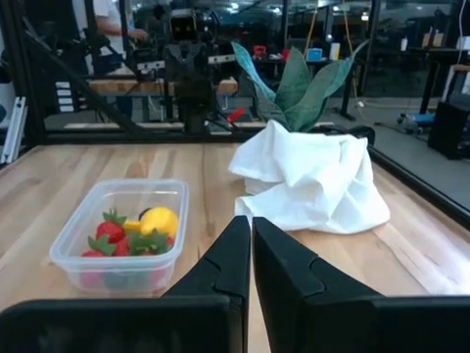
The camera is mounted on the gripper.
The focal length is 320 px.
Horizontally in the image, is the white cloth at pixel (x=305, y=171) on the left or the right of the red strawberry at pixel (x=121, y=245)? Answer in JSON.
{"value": "right"}
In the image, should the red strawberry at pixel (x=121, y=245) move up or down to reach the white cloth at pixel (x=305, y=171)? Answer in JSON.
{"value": "up"}
